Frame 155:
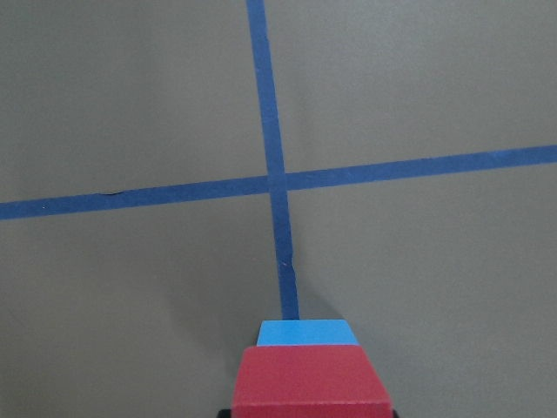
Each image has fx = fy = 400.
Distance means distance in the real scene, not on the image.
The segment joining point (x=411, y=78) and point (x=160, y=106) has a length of 14.5 centimetres.
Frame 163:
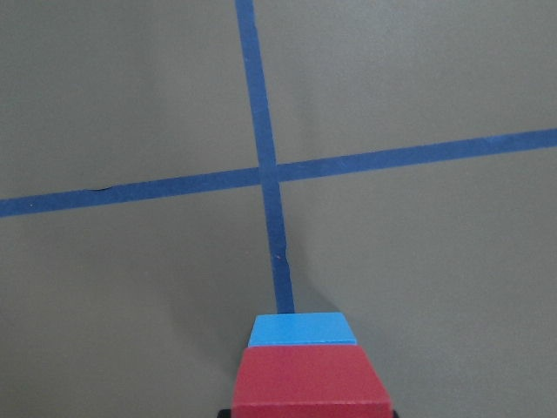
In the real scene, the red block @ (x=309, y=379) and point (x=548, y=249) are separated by 16.3 centimetres, point to point.
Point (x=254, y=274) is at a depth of 22.9 centimetres.
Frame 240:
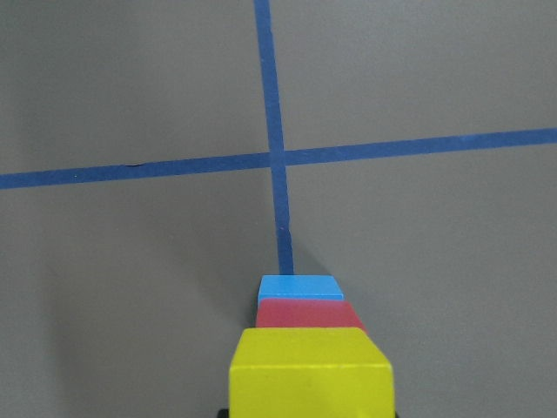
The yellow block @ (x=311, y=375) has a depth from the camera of 13.2 centimetres.
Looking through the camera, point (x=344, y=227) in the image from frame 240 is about 27.3 centimetres away.
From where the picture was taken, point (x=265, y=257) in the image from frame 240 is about 27.6 centimetres away.
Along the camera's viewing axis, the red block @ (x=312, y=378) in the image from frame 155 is 14.1 centimetres out.
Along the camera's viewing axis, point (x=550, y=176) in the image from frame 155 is 22.8 centimetres out.
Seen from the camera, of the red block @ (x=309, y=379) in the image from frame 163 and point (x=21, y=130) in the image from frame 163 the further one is point (x=21, y=130) in the image from frame 163.
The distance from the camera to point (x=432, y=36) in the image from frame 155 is 22.9 centimetres.
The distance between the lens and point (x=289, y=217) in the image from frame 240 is 27.4 centimetres.
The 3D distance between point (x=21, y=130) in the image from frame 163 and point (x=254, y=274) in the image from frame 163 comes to 15.8 centimetres.
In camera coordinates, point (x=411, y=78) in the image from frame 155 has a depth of 23.0 centimetres.
